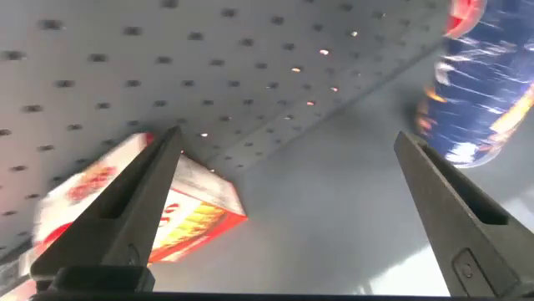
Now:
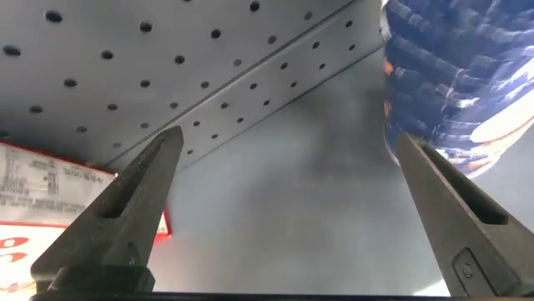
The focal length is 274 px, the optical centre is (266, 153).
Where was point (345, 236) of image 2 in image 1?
[387, 205]
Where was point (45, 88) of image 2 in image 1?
[199, 106]
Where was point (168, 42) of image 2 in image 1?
[273, 75]
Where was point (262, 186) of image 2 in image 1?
[321, 175]
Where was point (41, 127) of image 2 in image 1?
[184, 133]
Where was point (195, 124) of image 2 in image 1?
[270, 131]
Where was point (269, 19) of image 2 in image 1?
[333, 58]
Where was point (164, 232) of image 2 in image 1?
[242, 215]
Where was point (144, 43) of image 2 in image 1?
[261, 77]
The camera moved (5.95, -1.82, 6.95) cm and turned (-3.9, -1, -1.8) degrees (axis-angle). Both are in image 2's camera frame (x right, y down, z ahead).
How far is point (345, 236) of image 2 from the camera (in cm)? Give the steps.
Same point in image 1: (387, 205)
Lens distortion: small
Corrected for the turn = (387, 205) rotated by (3.9, 1, 1.8) degrees = (390, 190)
Shift in y = 190 - 236 = -46 px
Pixels from centre = 190 - 153 = 37 px
Depth = (focal length * move down - pixels from centre * move ahead) / shift = (274 * (-1.82) - 37 * 6.95) / (-46) = (-498.68 - 257.15) / (-46) = -755.83 / (-46) = 16.4 cm
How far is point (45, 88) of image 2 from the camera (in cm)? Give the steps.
Same point in image 1: (199, 106)
Lens distortion: small
Corrected for the turn = (199, 106) rotated by (3.9, 1, 1.8) degrees = (205, 85)
Shift in x = 205 - 45 = 160 px
Pixels from centre = 205 - 266 = -61 px
Depth = (focal length * move right - pixels from centre * move ahead) / shift = (274 * 5.95 - (-61) * 6.95) / 160 = (1630.3 - (-423.95)) / 160 = 2054.25 / 160 = 12.8 cm
